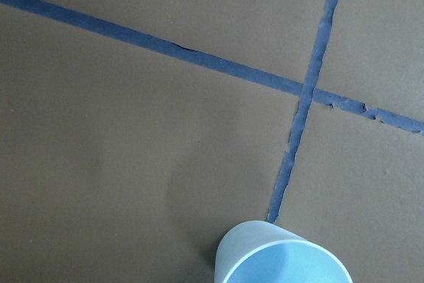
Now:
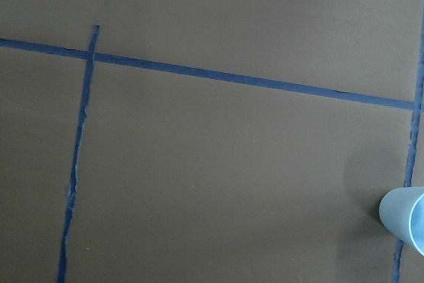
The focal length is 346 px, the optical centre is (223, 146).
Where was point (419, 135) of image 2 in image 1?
[304, 138]
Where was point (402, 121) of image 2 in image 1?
[278, 111]
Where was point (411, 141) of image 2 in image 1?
[289, 146]
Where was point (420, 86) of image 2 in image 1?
[318, 58]
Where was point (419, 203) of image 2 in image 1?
[285, 249]
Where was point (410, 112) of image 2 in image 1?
[295, 98]
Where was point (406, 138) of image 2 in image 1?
[281, 140]
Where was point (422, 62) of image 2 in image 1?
[327, 20]
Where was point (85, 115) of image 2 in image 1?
out of view
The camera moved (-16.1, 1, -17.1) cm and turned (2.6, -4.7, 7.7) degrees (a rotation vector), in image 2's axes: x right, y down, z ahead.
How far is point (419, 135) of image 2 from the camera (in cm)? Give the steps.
In image 1: (304, 138)
Lens distortion: small
Without the rotation = (304, 138) rotated by (-2.6, 4.7, -7.7) degrees = (334, 141)
Shift in x = 334 - 419 = -85 px
Pixels from centre = 334 - 223 = 111 px
Depth = (focal length · move right - pixels from centre · move ahead) / shift = (346 · (-16.1) - 111 · (-17.1)) / (-85) = (-5570.6 - (-1898.1)) / (-85) = -3672.5 / (-85) = 43.2 cm
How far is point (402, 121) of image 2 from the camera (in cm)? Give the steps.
In image 1: (278, 111)
Lens distortion: small
Without the rotation = (278, 111) rotated by (-2.6, 4.7, -7.7) degrees = (303, 117)
Shift in x = 303 - 402 = -99 px
Pixels from centre = 303 - 223 = 80 px
Depth = (focal length · move right - pixels from centre · move ahead) / shift = (346 · (-16.1) - 80 · (-17.1)) / (-99) = (-5570.6 - (-1368)) / (-99) = -4202.6 / (-99) = 42.5 cm
